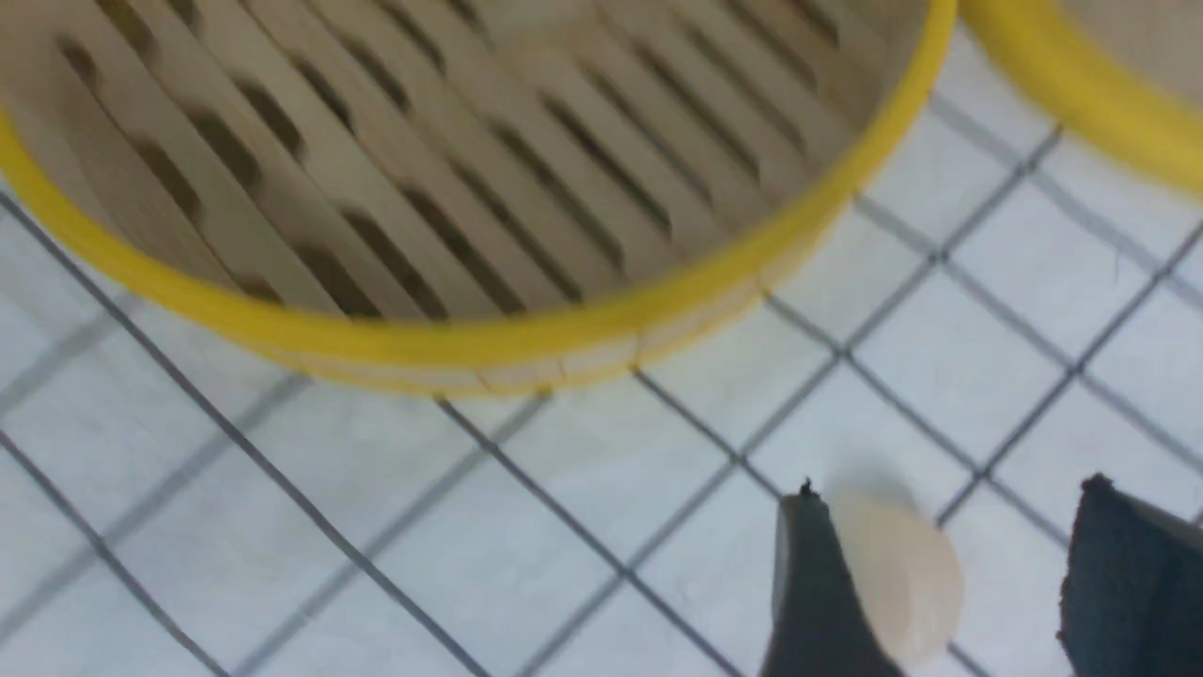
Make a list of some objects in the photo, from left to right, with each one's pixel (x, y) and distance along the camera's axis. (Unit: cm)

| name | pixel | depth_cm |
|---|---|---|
| round bamboo steamer basket | [441, 197] | 23.0 |
| round bamboo steamer basket | [1125, 76] | 24.2 |

